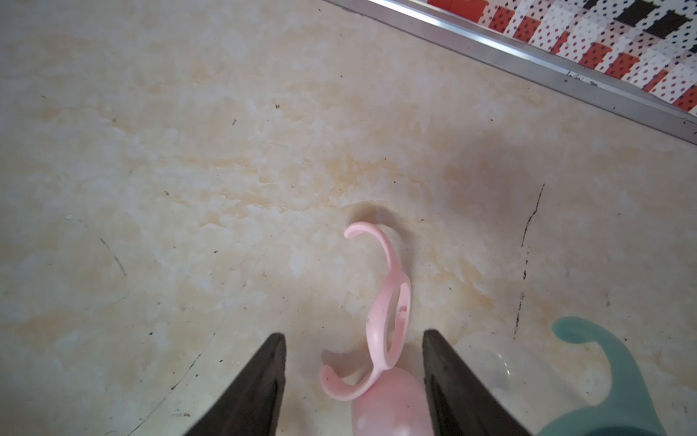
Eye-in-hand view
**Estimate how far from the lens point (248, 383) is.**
6.9cm, roughly.

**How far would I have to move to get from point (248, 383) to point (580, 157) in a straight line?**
34.6cm or so.

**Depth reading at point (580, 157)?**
I'd say 25.8cm.

